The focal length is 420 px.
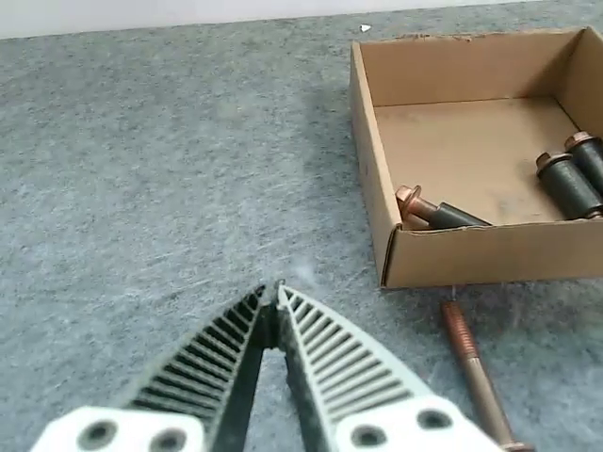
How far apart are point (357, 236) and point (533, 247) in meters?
0.084

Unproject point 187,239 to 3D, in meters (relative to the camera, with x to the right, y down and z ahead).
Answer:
(-0.064, 0.007, 0.239)

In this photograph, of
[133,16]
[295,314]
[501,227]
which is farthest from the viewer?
[133,16]

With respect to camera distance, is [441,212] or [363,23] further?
[363,23]

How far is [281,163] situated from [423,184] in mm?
88

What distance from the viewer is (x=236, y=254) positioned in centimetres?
22.9

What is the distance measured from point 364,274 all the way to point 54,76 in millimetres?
318

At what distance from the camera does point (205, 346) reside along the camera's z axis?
0.102m

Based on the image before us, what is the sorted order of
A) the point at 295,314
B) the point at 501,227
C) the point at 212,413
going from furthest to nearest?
1. the point at 501,227
2. the point at 295,314
3. the point at 212,413

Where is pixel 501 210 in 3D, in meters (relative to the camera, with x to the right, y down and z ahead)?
(0.107, -0.009, 0.229)

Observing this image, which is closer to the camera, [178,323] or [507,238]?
[507,238]

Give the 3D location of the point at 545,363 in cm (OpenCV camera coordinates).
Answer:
(10.2, 5.8, 18.1)

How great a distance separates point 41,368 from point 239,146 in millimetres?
167

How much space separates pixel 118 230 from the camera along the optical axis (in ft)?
0.812

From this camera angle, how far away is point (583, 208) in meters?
0.214

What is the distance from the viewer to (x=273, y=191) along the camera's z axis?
256 mm

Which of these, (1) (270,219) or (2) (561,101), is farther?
(2) (561,101)

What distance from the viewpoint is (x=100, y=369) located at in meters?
0.196

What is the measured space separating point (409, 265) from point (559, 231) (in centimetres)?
6.1

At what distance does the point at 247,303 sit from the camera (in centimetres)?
11.7

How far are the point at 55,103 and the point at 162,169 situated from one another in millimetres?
132

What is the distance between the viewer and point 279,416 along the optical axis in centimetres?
17.6

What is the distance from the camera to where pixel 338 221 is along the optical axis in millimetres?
237
